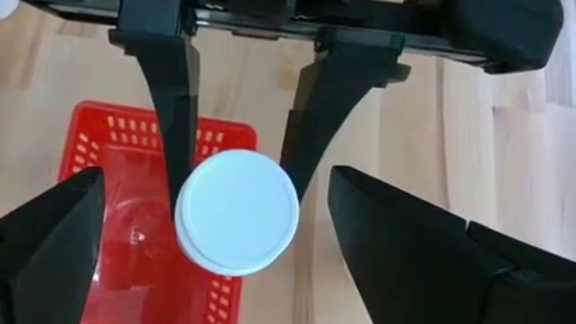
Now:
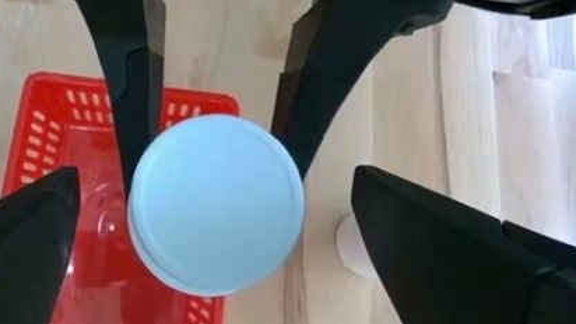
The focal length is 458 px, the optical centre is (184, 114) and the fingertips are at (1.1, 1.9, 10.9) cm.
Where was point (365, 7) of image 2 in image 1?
[349, 70]
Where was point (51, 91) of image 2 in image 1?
[94, 117]
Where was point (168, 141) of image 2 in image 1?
[205, 173]
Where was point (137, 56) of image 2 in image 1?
[182, 102]
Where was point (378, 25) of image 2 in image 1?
[359, 82]
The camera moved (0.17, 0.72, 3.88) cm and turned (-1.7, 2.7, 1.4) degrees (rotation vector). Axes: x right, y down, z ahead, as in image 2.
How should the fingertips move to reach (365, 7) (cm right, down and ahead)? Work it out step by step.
Same point in image 1: (349, 70)
Lens distortion: small
Without the rotation = (349, 70) rotated by (1.7, -2.7, -1.4) degrees = (324, 53)
Disparity in y = 53 - 7 = 46 px
Pixels from centre = 53 - 114 = -61 px
Depth = (focal length · move down - pixels from centre · move ahead) / disparity = (458 · 0.72 - (-61) · 3.88) / 46 = (329.76 - (-236.68)) / 46 = 566.44 / 46 = 12.3 cm
Right of the camera = (x - centre x) · depth / focal length = (365 - 184) · 12.3 / 458 = 4.9 cm
Down from the camera = (y - centre y) · depth / focal length = (7 - 114) · 12.3 / 458 = -2.9 cm
Offset = (right, down, depth) - fingertips = (4.9, -2.9, 12.3) - (1.1, 1.9, 10.9) = (3.8, -4.8, 1.4) cm
If I closed now, would that point be between the fingertips? no
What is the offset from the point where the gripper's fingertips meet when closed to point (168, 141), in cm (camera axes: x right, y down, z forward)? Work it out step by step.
Same point in image 1: (205, 173)
Lens distortion: small, but the point shifts too little to triangulate reliably
Depth ≈ 9.4 cm
Right of the camera = (x - centre x) · depth / focal length = (168 - 184) · 9.4 / 458 = -0.3 cm
Down from the camera = (y - centre y) · depth / focal length = (141 - 114) · 9.4 / 458 = 0.6 cm
Offset = (right, down, depth) - fingertips = (-0.3, 0.6, 9.4) - (1.1, 1.9, 10.9) = (-1.4, -1.3, -1.5) cm
If I closed now, would that point be between the fingertips? maybe
